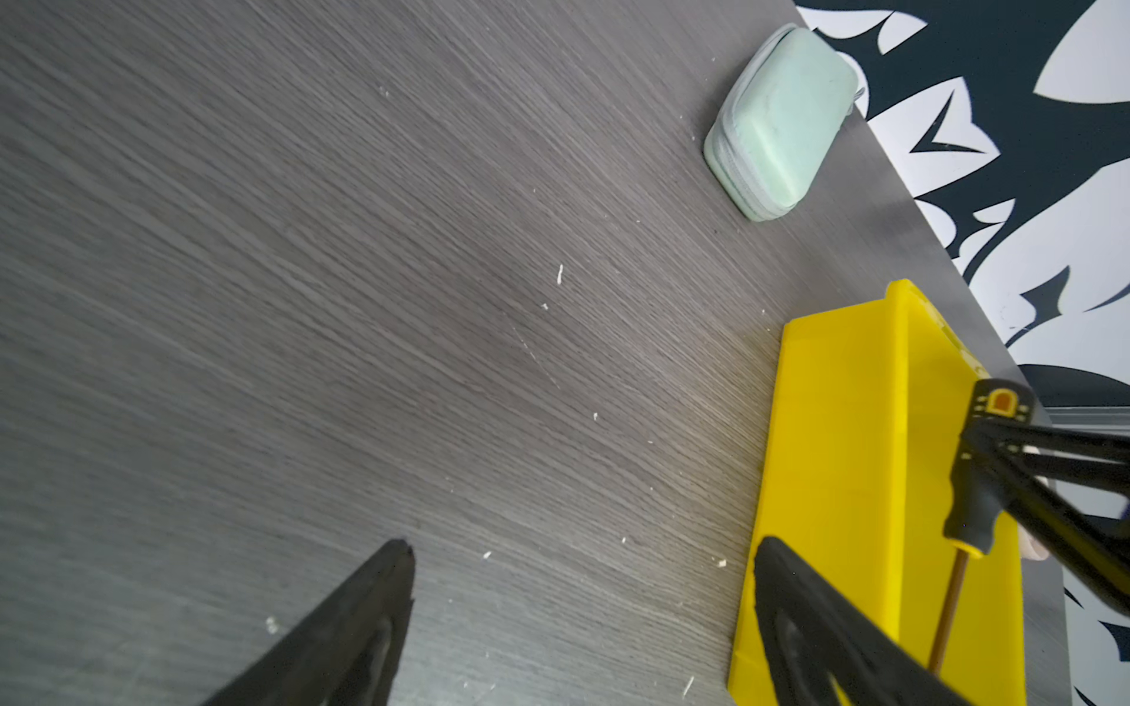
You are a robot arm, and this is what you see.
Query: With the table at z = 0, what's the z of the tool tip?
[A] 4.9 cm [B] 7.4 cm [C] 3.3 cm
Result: B
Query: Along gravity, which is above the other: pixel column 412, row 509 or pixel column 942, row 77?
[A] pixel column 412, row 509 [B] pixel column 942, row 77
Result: B
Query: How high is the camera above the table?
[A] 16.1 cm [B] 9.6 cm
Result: A
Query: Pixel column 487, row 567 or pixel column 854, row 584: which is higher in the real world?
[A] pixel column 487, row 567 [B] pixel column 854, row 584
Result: B
